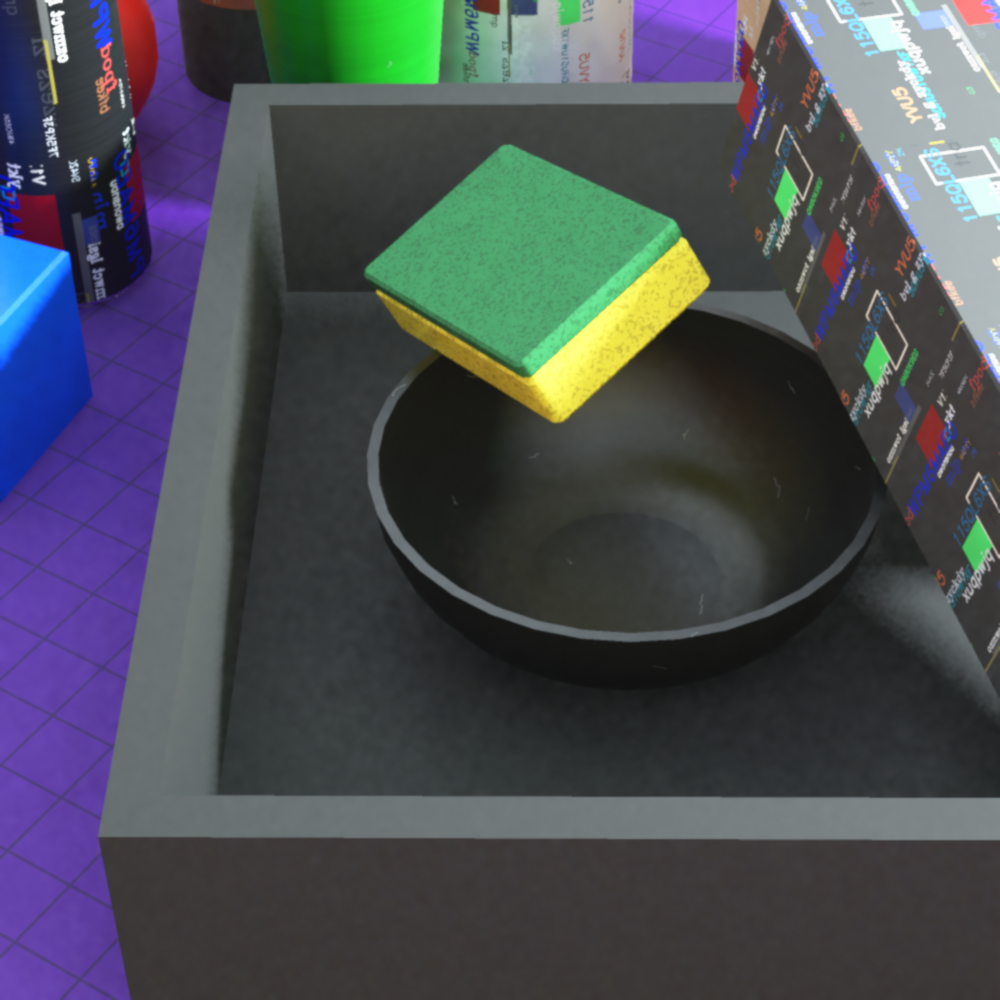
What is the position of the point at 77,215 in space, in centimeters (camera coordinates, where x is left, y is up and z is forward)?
(13.3, 9.0, 76.3)

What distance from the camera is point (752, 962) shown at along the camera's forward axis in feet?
1.83

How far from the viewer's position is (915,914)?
1.784ft

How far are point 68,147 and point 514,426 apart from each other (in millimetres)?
167

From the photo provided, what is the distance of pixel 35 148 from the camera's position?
0.74 m

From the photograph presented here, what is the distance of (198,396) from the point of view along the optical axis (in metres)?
0.64

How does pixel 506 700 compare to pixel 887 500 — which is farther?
pixel 887 500

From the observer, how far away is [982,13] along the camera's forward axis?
65.4 cm

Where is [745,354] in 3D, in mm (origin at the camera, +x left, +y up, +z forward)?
(-71, 42, 699)

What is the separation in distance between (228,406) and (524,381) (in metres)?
0.08

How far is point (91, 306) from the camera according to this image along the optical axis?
2.598 feet

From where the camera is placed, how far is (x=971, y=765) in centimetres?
63.7

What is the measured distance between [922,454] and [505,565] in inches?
5.23

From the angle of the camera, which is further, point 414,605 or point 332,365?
point 332,365

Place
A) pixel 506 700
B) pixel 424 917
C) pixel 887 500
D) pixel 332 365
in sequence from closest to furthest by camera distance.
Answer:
pixel 424 917
pixel 506 700
pixel 887 500
pixel 332 365

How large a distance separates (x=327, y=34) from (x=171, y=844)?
1.062ft

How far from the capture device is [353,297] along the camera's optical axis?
0.79 meters
